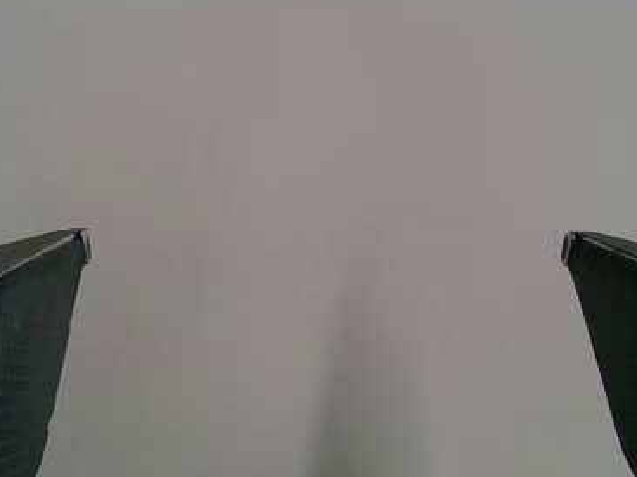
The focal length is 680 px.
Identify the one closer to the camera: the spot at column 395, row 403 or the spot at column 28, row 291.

The spot at column 28, row 291

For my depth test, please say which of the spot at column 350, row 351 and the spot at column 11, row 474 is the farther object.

The spot at column 350, row 351

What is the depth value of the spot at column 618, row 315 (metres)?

0.090 m

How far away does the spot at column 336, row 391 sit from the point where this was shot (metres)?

0.155 m

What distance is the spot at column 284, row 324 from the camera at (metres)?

0.165 m

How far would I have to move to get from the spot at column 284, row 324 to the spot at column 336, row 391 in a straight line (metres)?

0.021 m

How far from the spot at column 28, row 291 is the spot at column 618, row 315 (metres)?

0.073 m

